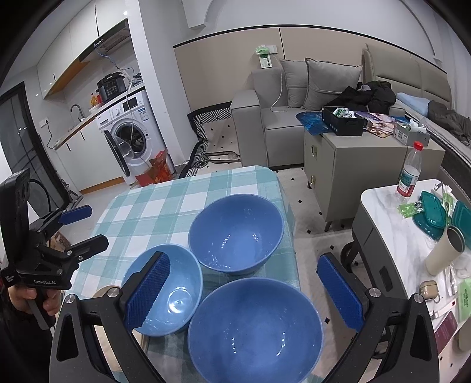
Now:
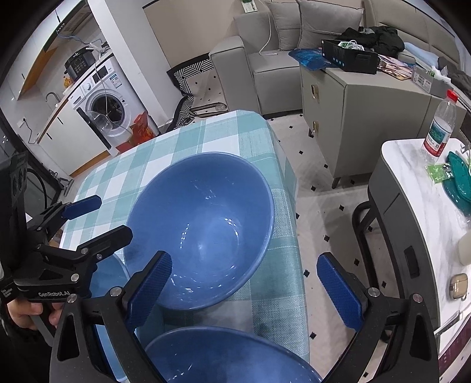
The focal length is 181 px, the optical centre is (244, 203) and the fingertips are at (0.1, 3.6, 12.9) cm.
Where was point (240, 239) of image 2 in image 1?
[260, 247]
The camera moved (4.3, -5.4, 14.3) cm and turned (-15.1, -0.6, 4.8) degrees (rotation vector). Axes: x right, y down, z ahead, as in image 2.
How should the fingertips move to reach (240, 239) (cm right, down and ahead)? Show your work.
Same point in image 1: (260, 247)
Lens distortion: small
With the camera's turn undone = (260, 247) rotated by (15.1, 0.6, -4.8) degrees = (263, 197)
Parallax in y = 197 - 239 = -42 px
Pixels from centre = 197 - 203 = -6 px
Depth = (focal length * move down - pixels from centre * move ahead) / parallax = (181 * (-5.4) - (-6) * 14.3) / (-42) = (-977.4 - (-85.8)) / (-42) = -891.6 / (-42) = 21.2 cm
Right of the camera = (x - centre x) * depth / focal length = (240 - 244) * 21.2 / 181 = -0.5 cm
Down from the camera = (y - centre y) * depth / focal length = (239 - 203) * 21.2 / 181 = 4.2 cm
Offset = (right, down, depth) - fingertips = (-0.5, 4.2, 21.2) - (0.1, 3.6, 12.9) = (-0.6, 0.6, 8.3) cm
Between the fingers? no
